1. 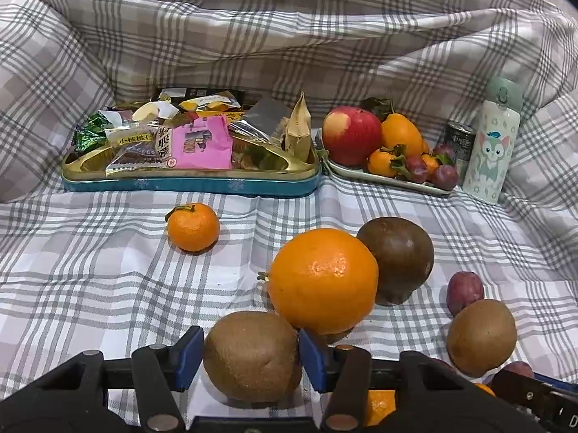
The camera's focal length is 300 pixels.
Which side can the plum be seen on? right
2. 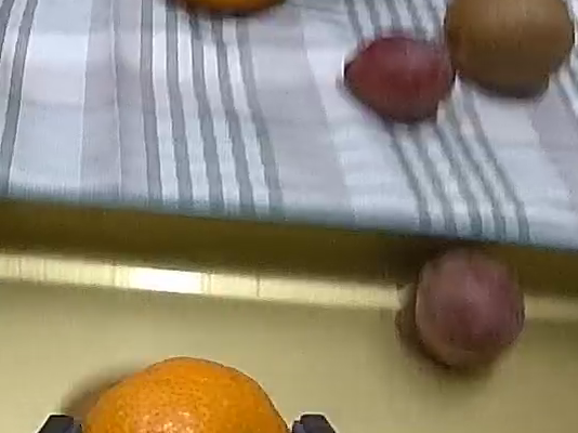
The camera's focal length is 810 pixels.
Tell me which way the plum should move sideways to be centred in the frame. left
